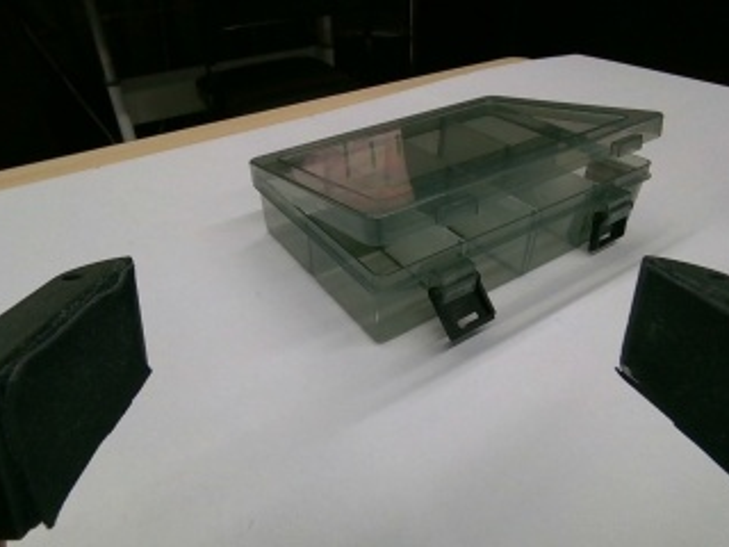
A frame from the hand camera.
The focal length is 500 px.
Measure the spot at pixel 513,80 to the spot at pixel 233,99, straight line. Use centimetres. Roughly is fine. 84 centimetres
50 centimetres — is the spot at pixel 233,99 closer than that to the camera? No
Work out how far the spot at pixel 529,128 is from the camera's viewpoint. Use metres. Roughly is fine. 0.33 metres
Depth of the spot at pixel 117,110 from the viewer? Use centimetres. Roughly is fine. 151 centimetres
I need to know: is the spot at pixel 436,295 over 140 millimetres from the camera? Yes
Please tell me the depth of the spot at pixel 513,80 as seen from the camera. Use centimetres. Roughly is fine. 56 centimetres
